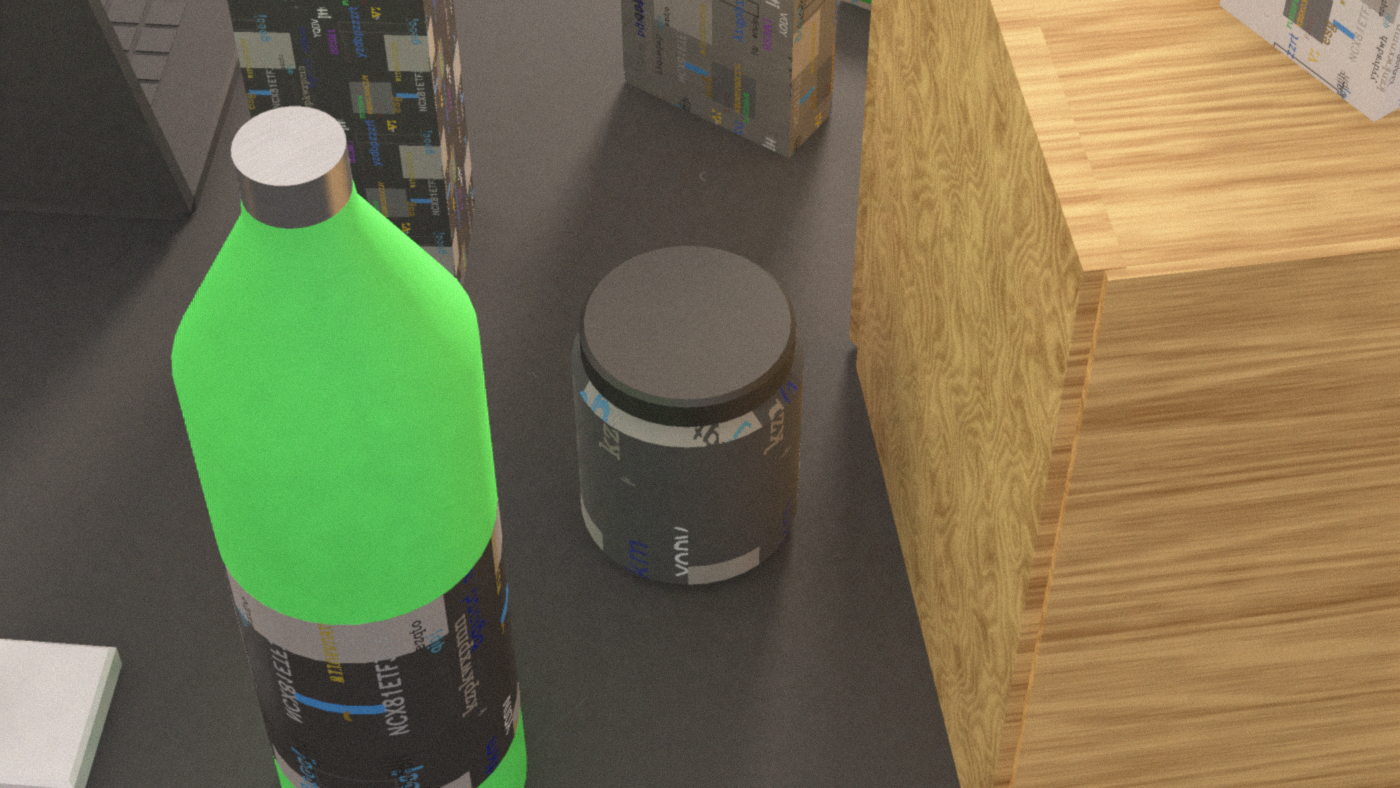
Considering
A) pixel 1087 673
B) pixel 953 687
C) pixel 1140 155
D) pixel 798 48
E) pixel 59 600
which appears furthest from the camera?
pixel 798 48

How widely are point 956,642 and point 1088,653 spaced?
4.05 inches

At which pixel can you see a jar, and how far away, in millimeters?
(688, 414), 830 millimeters

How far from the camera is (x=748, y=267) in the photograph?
86.8 cm

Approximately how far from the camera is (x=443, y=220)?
96.1 centimetres

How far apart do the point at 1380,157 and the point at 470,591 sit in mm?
298

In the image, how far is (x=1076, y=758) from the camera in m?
0.78

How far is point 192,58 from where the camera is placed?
1089mm

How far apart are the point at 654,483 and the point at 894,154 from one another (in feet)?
0.48

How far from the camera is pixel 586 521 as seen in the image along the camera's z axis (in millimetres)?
917

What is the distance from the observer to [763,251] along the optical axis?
102.4cm

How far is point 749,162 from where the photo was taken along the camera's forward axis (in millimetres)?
1060

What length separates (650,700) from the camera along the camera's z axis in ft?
2.87

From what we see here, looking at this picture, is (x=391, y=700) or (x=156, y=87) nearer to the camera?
(x=391, y=700)

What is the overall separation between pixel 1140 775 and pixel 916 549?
135 millimetres

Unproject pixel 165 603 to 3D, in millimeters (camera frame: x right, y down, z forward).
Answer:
(-205, 80, 904)

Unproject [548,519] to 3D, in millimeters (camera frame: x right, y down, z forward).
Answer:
(-60, 49, 929)
